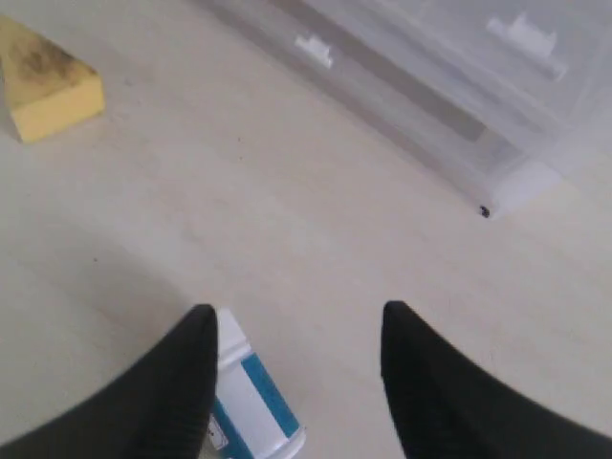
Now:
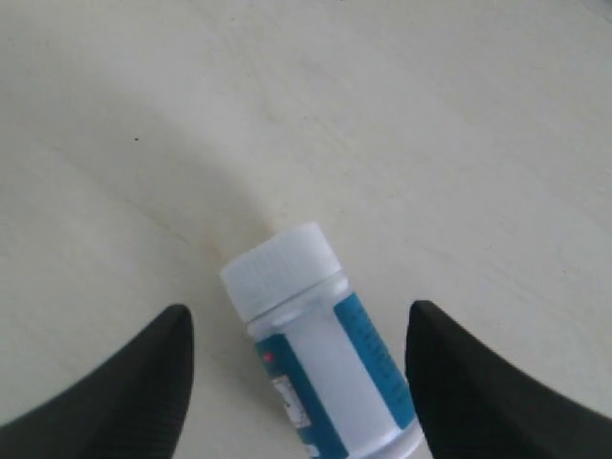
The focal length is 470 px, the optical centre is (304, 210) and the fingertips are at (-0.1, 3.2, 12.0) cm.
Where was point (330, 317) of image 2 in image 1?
[239, 369]
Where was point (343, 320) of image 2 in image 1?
[248, 371]
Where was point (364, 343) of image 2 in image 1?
[262, 385]
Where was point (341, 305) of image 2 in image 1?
[246, 361]
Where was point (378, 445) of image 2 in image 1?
[272, 450]
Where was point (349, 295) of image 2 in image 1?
[251, 354]
